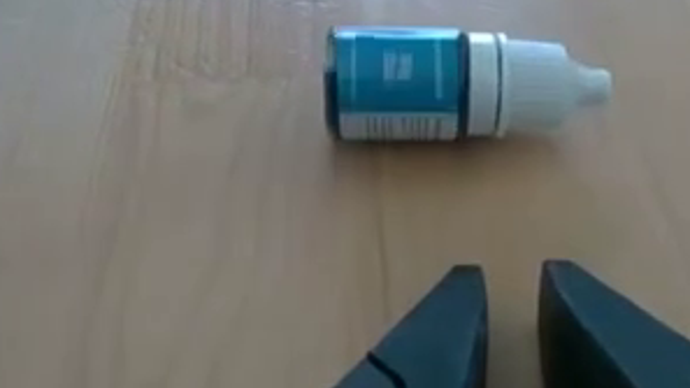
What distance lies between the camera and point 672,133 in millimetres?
129

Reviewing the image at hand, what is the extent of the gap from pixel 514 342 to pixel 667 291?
0.025 metres

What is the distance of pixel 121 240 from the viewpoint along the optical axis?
0.121 meters

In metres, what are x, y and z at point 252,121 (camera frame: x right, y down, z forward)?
(-0.016, -0.013, 0.136)

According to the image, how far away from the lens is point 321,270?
0.115m

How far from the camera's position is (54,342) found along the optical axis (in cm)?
11.1

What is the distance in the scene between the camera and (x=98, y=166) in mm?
132

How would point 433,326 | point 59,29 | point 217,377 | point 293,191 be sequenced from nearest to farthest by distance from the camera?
point 433,326 → point 217,377 → point 293,191 → point 59,29

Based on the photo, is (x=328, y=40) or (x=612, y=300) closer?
(x=612, y=300)

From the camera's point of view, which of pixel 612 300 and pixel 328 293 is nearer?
pixel 612 300

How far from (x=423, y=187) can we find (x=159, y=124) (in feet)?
0.162

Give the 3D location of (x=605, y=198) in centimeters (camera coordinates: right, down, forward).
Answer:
(4.3, 0.1, 12.1)

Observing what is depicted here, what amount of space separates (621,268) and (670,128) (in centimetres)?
3.3

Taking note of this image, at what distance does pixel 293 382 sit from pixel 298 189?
0.112 feet

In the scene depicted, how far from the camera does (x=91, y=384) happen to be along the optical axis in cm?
10.6

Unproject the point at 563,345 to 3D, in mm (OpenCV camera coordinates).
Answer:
(26, 18, 86)

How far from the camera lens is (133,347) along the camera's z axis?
110mm

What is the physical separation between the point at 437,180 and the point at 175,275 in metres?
0.044

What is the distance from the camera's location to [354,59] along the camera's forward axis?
119mm

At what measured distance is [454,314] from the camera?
0.280 feet

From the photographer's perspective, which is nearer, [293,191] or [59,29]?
[293,191]

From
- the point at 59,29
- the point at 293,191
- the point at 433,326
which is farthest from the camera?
the point at 59,29

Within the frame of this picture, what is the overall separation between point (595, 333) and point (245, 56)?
0.307ft
